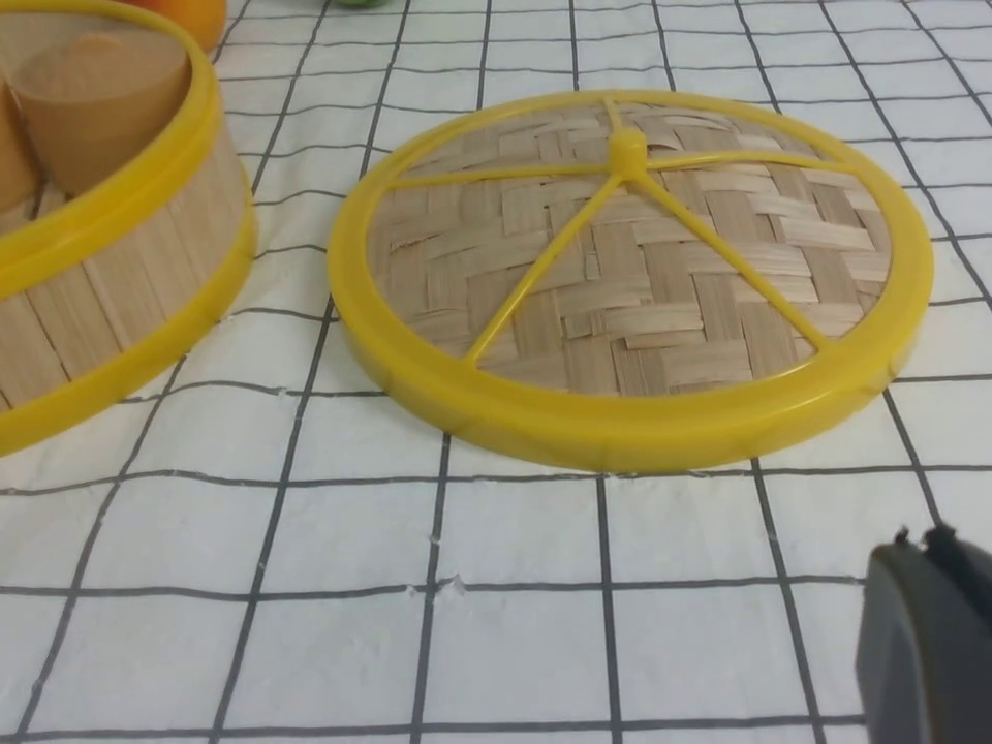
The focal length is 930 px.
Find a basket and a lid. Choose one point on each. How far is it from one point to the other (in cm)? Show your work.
Basket: pixel (49, 301), depth ≈ 28.3 cm
Lid: pixel (646, 318), depth ≈ 29.5 cm
Offset across the image ≈ 18.1 cm
Depth offset = 29.5 - 28.3 = 1.2 cm
Straight-line distance = sqrt(offset across the image^2 + depth offset^2) = sqrt(18.1^2 + 1.2^2) = 18.1 cm
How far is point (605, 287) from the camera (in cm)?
30.5
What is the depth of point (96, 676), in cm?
24.1
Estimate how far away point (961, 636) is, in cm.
10.0
